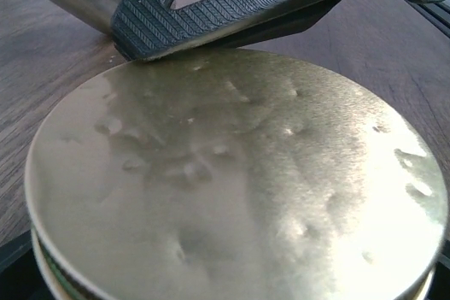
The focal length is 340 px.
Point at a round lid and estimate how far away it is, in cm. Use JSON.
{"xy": [232, 180], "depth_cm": 6.6}
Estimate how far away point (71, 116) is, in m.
0.078
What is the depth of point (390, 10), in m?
0.452
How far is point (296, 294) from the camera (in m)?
0.049
